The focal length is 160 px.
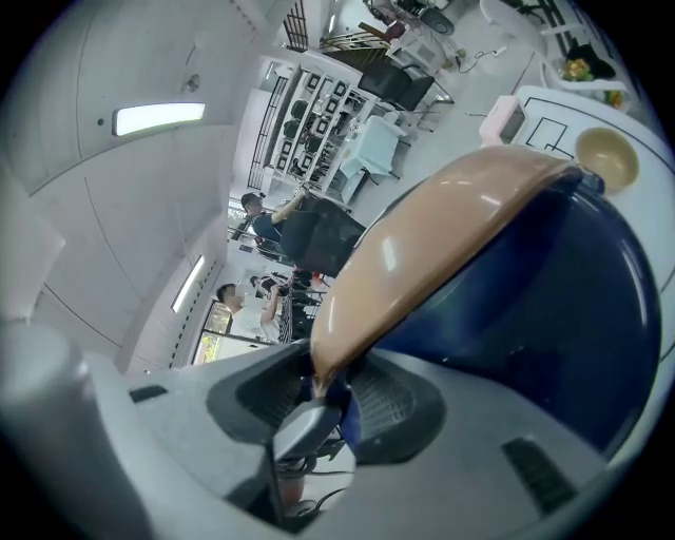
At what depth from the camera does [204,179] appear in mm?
2241

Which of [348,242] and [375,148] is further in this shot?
[375,148]

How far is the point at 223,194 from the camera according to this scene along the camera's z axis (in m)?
3.086

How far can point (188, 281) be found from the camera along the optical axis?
7.504 ft

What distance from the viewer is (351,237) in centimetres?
100.6

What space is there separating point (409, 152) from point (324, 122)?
1455mm

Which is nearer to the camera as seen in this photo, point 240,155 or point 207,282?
point 207,282

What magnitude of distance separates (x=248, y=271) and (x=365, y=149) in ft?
14.999

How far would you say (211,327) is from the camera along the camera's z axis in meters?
3.554

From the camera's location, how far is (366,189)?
8.578ft

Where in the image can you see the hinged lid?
[548,305]

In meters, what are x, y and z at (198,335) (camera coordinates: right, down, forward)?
(-3.209, 1.636, 3.150)

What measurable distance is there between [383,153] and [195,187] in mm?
2981

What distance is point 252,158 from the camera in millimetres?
6266

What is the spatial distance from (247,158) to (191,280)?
6840mm

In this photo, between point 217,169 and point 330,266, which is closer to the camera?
point 330,266

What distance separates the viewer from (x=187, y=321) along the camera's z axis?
3.077 metres

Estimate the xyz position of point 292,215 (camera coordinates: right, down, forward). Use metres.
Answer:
(-0.210, -0.324, 0.905)
